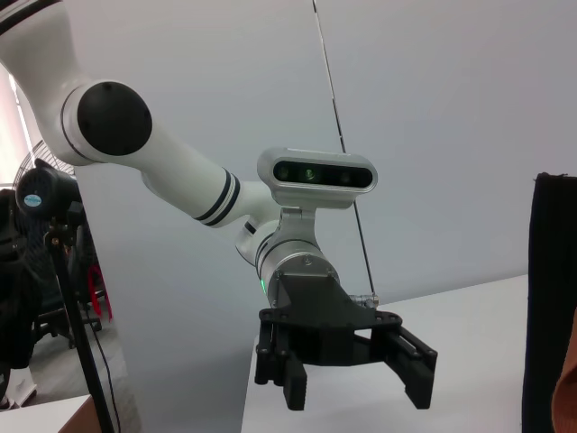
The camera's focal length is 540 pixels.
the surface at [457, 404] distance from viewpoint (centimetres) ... 53
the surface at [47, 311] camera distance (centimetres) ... 278
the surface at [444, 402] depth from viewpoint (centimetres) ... 54
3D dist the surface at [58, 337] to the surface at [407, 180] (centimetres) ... 309
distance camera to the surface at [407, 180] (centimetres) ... 80
